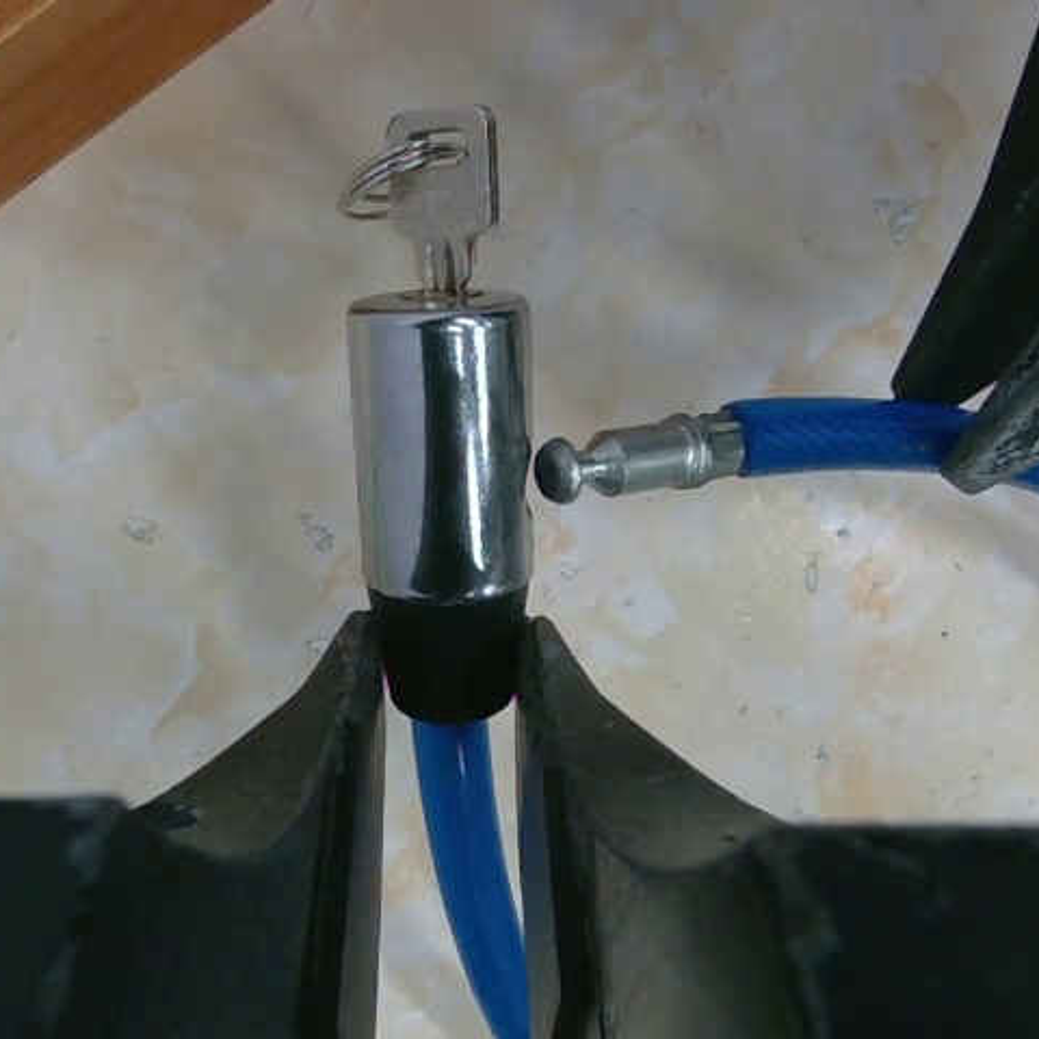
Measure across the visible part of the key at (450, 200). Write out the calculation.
True size ≈ 1.5 cm
Edges: (389, 203), (497, 198)
Apparent size = √((497 − 389)² + (203 − 198)²) = 108 px
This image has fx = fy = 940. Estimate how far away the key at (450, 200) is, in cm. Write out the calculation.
Distance from the camera = focal length × true size / apparent size = 940 × 1.5 / 108 = 13.1 cm
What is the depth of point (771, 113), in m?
0.216
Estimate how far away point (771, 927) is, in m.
0.039
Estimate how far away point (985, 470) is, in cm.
15.3
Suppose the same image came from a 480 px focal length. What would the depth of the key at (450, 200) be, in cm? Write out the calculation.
Distance from the camera = focal length × true size / apparent size = 480 × 1.5 / 108 = 6.7 cm
